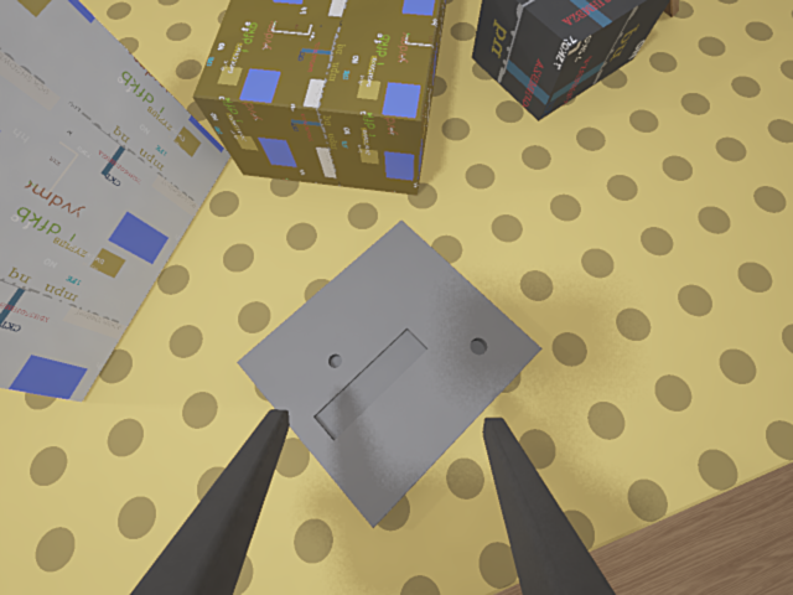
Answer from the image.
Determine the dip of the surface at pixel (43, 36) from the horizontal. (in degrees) 69 deg.
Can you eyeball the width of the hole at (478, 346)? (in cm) 0.8 centimeters.
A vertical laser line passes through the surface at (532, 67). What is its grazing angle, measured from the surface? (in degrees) 0 deg.
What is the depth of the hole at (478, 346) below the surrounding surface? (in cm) 0.7 centimeters.
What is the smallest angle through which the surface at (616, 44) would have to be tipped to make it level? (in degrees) 90 deg.
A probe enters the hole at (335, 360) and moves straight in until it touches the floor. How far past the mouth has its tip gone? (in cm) 0.6 centimeters.
